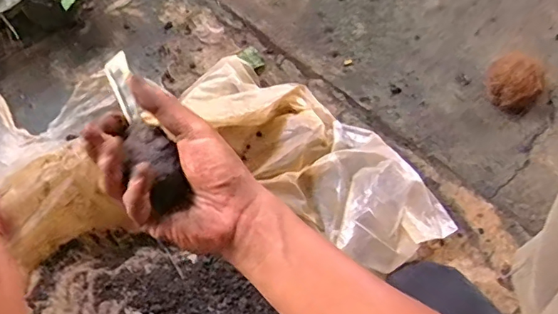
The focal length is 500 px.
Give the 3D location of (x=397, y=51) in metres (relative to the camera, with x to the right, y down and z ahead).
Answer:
(0.217, -0.193, 0.914)

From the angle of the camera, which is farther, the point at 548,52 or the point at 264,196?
the point at 548,52

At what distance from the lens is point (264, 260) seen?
366 mm

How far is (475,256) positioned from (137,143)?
0.56m

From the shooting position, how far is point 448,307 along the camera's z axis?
0.66 m

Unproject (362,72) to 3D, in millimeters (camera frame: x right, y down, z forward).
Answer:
(149, -151, 890)

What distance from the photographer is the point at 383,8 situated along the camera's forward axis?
963mm

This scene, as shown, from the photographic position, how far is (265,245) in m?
0.37

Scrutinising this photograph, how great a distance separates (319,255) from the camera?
0.38 meters

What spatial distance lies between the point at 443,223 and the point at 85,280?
0.53m

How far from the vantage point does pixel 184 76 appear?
2.954 feet

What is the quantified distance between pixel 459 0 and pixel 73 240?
0.87 m

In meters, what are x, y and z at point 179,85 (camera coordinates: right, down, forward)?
(-0.177, -0.129, 0.893)

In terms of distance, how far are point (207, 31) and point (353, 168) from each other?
39.6 cm

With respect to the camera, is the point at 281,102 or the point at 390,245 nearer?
the point at 390,245

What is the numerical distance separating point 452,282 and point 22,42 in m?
0.85

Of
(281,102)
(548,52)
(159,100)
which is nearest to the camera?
(159,100)

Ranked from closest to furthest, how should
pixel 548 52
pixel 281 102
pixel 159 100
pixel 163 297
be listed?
pixel 159 100 → pixel 163 297 → pixel 281 102 → pixel 548 52

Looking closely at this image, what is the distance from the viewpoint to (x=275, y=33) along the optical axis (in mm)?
943

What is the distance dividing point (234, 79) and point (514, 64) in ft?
1.50

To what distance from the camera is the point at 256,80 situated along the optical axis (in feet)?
2.81

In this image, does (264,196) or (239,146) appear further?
(239,146)

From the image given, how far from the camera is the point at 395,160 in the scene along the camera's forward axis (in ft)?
2.42
